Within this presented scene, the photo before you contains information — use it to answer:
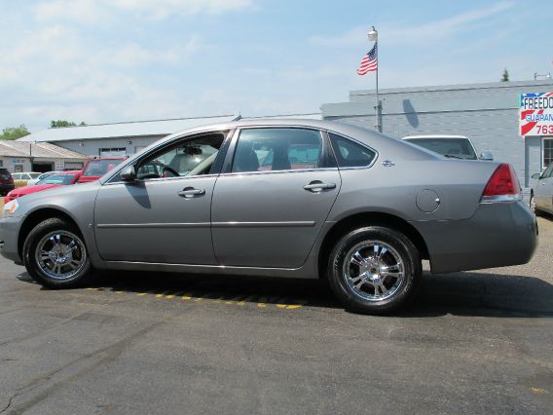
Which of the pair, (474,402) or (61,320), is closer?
(474,402)

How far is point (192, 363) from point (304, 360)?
2.42ft

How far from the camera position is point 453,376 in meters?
3.21

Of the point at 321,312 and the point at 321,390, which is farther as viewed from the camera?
the point at 321,312

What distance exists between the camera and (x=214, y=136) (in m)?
5.04

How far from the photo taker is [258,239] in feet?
15.2

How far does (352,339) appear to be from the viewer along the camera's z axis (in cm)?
387

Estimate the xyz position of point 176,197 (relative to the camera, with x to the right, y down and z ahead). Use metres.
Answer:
(-0.94, -0.10, 4.91)

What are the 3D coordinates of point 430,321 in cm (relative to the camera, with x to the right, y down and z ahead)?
(125, 93, 427)

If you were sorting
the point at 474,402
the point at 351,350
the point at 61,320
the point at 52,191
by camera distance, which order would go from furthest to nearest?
the point at 52,191
the point at 61,320
the point at 351,350
the point at 474,402

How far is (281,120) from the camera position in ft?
16.1

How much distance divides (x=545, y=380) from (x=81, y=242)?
4.33 m

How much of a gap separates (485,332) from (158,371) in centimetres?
244

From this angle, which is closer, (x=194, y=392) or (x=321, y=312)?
(x=194, y=392)

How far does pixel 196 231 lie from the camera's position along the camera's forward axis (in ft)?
15.8

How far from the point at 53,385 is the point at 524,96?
64.4 ft

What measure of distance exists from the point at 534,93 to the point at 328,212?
692 inches

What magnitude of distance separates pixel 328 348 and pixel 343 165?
1.62m

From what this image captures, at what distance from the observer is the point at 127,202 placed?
5.11m

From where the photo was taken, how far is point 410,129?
2088 centimetres

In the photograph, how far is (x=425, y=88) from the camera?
20.6 m

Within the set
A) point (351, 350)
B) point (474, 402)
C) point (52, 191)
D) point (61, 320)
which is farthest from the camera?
point (52, 191)

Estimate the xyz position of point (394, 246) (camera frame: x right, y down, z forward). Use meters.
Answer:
(0.97, 0.32, 4.32)
